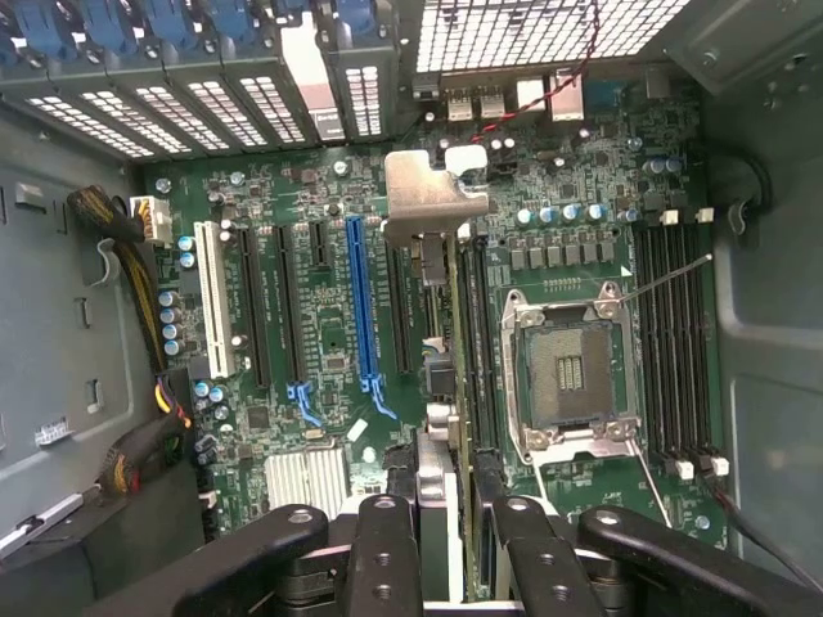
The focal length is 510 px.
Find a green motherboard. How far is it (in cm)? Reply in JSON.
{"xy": [292, 198], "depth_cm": 28.6}
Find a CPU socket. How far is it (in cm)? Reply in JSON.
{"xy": [567, 350], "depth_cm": 29.3}
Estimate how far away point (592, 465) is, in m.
0.298
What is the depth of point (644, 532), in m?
0.096
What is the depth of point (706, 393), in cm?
29.6
